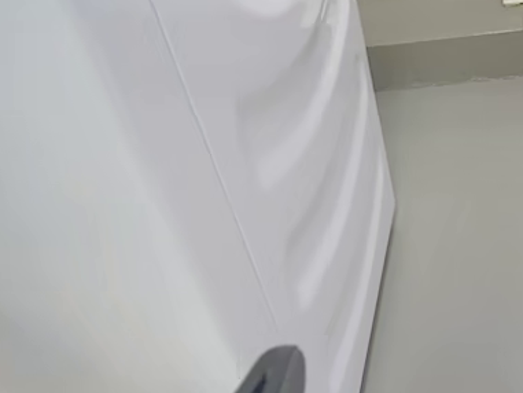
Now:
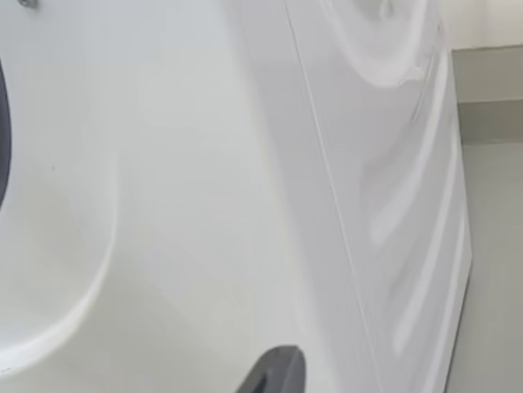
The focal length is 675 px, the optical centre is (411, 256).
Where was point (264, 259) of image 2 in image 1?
[121, 204]
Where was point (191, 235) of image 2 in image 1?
[34, 183]
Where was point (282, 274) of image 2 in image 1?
[144, 220]
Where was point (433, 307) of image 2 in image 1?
[348, 256]
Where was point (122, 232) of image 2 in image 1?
out of view
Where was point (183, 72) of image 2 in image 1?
out of view
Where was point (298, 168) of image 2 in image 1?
[149, 97]
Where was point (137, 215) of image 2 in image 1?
out of view
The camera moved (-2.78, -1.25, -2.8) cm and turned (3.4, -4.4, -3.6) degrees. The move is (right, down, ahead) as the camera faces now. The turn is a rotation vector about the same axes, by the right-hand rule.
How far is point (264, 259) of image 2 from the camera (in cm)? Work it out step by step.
In image 1: (121, 204)
Lens distortion: small
With the camera's turn undone = (121, 204) rotated by (-3.4, 4.4, 3.6) degrees = (184, 229)
Shift in x = 184 − 264 = -80 px
Pixels from centre = 184 − 411 = -227 px
Depth = (focal length × move right − pixels from centre × move ahead) ÷ shift = (675 × (-2.78) − (-227) × (-2.8)) ÷ (-80) = (-1876.5 − 635.6) ÷ (-80) = -2512.1 ÷ (-80) = 31.4 cm
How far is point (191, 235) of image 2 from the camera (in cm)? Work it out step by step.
In image 1: (34, 183)
Lens distortion: small
With the camera's turn undone = (34, 183) rotated by (-3.4, 4.4, 3.6) degrees = (105, 204)
Shift in x = 105 − 191 = -86 px
Pixels from centre = 105 − 411 = -306 px
Depth = (focal length × move right − pixels from centre × move ahead) ÷ shift = (675 × (-2.78) − (-306) × (-2.8)) ÷ (-86) = (-1876.5 − 856.8) ÷ (-86) = -2733.3 ÷ (-86) = 31.8 cm
